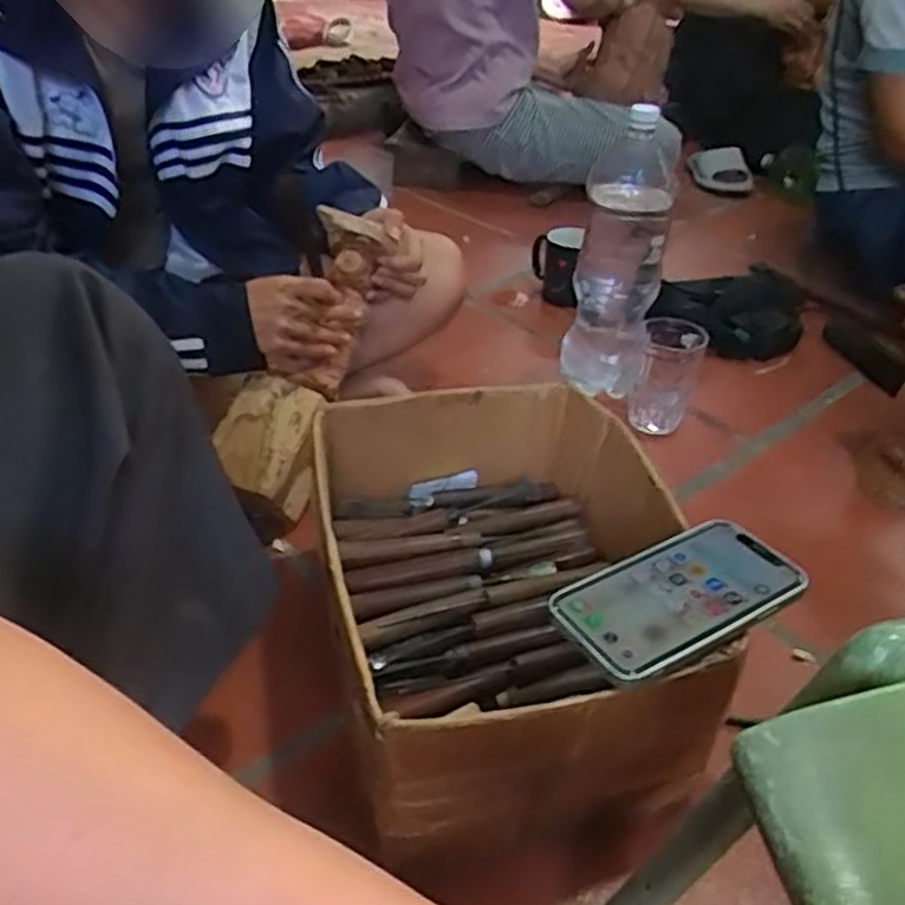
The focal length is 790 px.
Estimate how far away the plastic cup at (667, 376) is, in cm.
90.6
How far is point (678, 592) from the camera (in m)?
0.47
